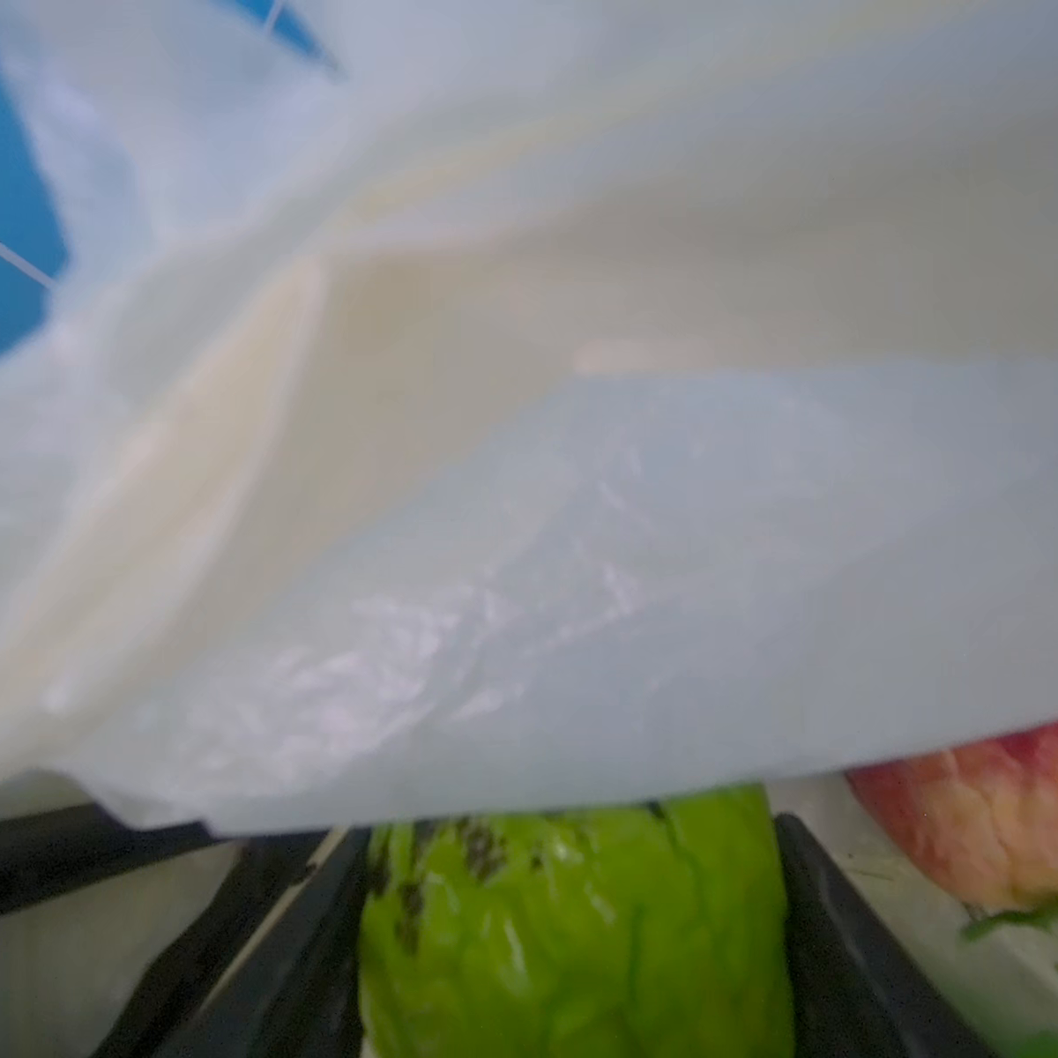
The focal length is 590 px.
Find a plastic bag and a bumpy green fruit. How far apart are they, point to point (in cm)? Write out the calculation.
Plastic bag: pixel (1025, 997), depth ≈ 11.7 cm
Bumpy green fruit: pixel (561, 935), depth ≈ 7.1 cm
Difference across the image ≈ 10.1 cm
Depth difference = 11.7 − 7.1 = 4.6 cm
Straight-line distance = √(difference across the image² + depth difference²) = √(10.1² + 4.6²) = 11.1 cm
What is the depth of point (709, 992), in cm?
7.2
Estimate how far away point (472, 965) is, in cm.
7.1
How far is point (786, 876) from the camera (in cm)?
9.1
